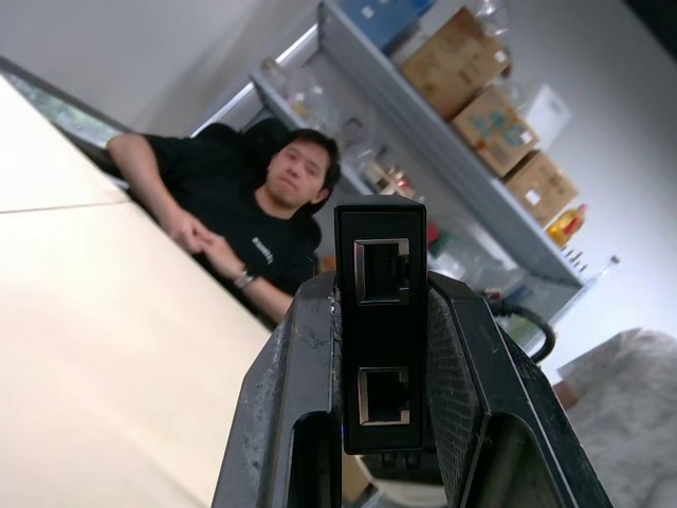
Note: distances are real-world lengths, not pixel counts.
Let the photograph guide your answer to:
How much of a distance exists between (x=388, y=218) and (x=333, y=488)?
54 mm

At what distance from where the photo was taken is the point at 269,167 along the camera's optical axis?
114.2 cm

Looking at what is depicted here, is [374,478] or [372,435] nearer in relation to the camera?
[372,435]

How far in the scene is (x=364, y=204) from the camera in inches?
3.64

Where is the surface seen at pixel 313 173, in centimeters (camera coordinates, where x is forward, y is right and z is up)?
(116.3, -6.8, 22.8)

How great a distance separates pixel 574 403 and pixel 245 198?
938 mm

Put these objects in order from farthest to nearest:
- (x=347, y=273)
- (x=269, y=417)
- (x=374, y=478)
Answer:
(x=374, y=478) > (x=347, y=273) > (x=269, y=417)

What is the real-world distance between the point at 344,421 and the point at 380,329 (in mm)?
23

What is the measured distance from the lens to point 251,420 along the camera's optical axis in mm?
61

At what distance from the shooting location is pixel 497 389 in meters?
0.062

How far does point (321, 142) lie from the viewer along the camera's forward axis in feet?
3.854

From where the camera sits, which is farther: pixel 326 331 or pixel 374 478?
pixel 374 478

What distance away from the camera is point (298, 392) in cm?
6.2

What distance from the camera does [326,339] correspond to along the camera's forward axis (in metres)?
0.070

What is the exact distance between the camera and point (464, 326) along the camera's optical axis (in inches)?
2.85

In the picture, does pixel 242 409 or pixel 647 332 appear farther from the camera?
pixel 647 332

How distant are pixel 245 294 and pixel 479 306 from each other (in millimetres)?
939

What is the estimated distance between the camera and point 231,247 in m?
1.043

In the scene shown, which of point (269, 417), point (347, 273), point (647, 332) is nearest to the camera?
point (269, 417)

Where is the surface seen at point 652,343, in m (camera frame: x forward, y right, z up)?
(0.910, 0.694, -0.196)

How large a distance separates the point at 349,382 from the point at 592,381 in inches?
41.29

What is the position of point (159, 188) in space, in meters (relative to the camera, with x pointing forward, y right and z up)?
(0.848, -0.365, 0.135)
